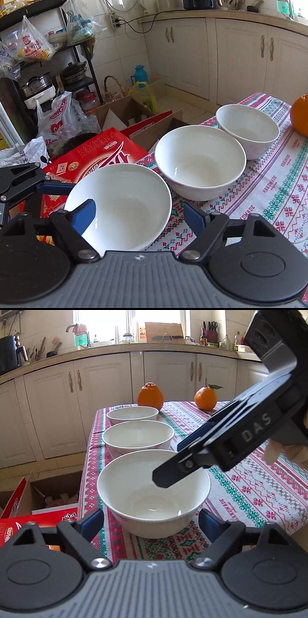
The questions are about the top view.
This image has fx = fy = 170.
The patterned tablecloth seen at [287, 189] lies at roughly 0.20 m from the camera.
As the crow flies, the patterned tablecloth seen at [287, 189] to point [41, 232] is 0.29 m.
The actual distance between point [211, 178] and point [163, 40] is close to 1.49 m.
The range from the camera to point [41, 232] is 0.08 m.
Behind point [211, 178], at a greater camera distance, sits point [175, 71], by 1.21 m.
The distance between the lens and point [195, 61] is 1.19 m.
